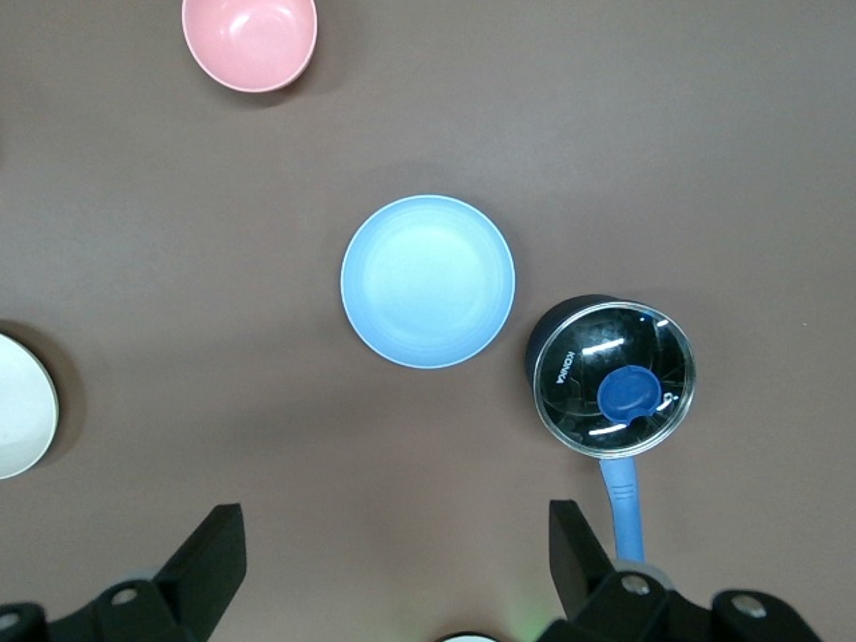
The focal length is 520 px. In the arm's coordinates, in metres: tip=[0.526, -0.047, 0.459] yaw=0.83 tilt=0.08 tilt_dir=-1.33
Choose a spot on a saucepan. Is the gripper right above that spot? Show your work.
Saucepan: pixel (615, 379)
Going straight down, the gripper lands at: (434, 304)
Offset right in the picture ≈ 0.175 m
Offset up in the picture ≈ -0.055 m
Picture right, in the arm's axes = (cos(yaw), sin(yaw)) = (cos(0.83), sin(0.83)) = (0.675, 0.738)
Picture up, in the arm's axes = (-sin(yaw), cos(yaw)) = (-0.738, 0.675)
Move = offset right · picture right + offset up · picture up = 0.175 · (0.675, 0.738) + (-0.055) · (-0.738, 0.675) = (0.159, 0.092) m
Target = tip + move = (0.526, -0.047) + (0.159, 0.092) = (0.685, 0.045) m
Distance to move = √(0.159² + 0.092²) = 0.184 m
Lined up (within 0.02 m)? 0.184 ≥ 0.02, so no
